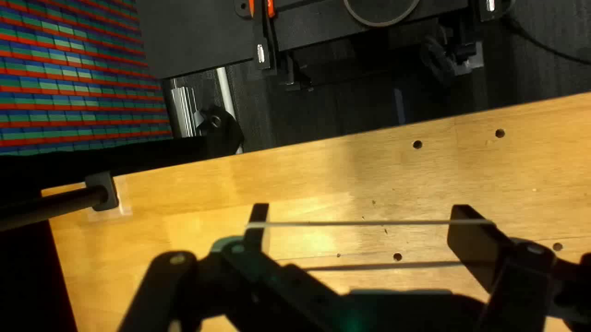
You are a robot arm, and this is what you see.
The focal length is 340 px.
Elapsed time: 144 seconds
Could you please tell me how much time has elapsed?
144 seconds
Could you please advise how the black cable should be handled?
Move it gently and avoid pulling or sharply bending it.
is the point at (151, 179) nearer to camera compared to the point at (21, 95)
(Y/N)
Y
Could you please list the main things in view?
Gripper, wooden tabletop, dark table, patterned colourful surface, black cable
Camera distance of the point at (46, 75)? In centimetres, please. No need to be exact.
77 cm
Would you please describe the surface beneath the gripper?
It is a light, polished wooden tabletop with a few small dark holes.
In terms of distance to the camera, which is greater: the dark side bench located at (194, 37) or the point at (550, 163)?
The dark side bench located at (194, 37)
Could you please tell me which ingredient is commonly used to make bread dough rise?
Yeast
